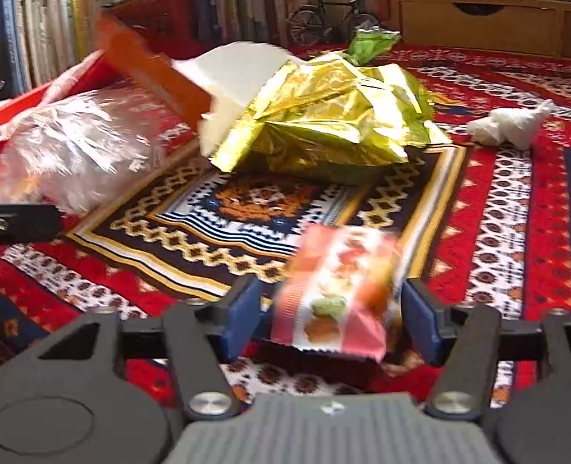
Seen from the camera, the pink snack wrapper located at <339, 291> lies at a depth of 130 mm.
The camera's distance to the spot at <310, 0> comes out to 617 mm.
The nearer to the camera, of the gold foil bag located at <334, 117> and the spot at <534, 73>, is the gold foil bag located at <334, 117>.
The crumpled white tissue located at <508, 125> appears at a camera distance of 256 mm.
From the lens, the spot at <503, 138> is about 262 mm away.
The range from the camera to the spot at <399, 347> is 156 mm.
